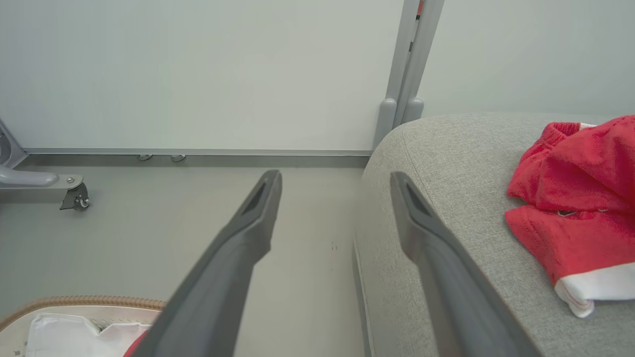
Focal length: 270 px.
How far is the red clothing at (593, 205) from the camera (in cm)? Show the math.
Physical size ≈ 12.8 cm
Opposite edges: (593, 125), (593, 311)
Size in pixels = 311 - 125 = 186 px
Depth = focal length * physical size / size in pixels = 270 * 12.8 / 186 = 18.6 cm
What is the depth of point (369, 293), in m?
0.361
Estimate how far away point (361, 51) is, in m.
0.579
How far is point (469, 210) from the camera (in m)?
0.256
